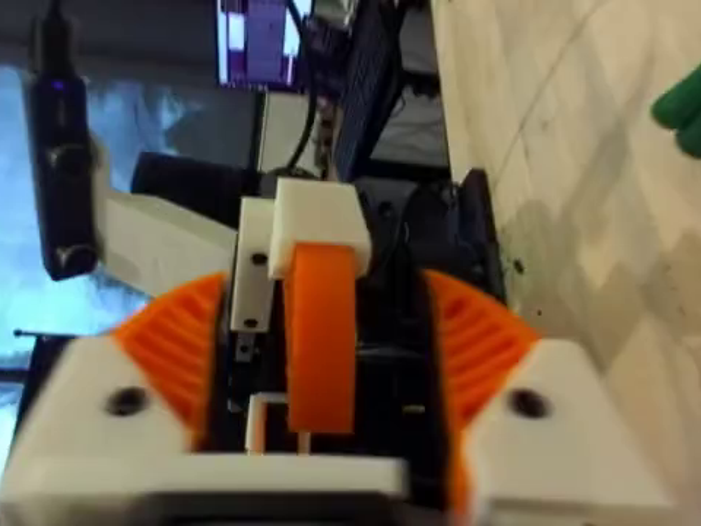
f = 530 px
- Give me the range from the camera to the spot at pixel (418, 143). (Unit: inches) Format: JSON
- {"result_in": 93.4}
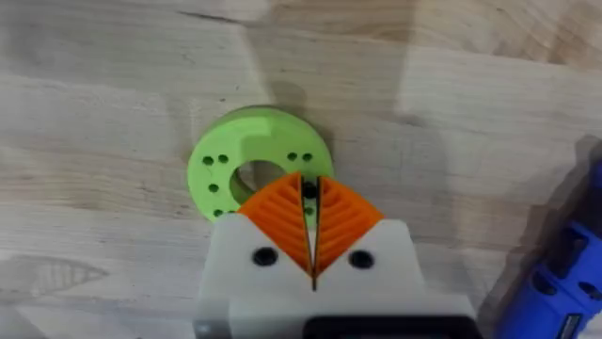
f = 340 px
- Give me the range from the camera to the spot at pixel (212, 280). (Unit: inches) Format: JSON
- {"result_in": 5.2}
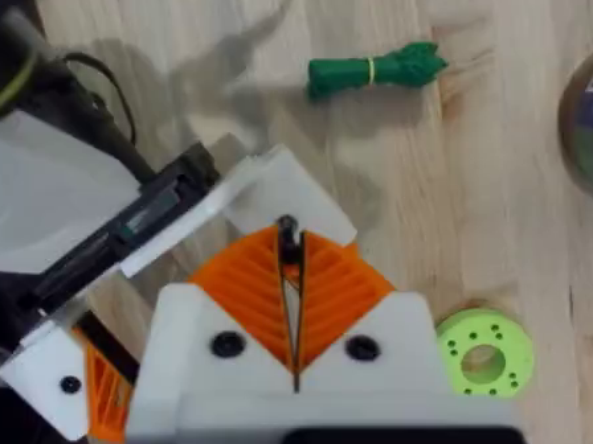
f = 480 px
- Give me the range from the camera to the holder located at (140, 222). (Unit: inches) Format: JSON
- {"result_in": 7.8}
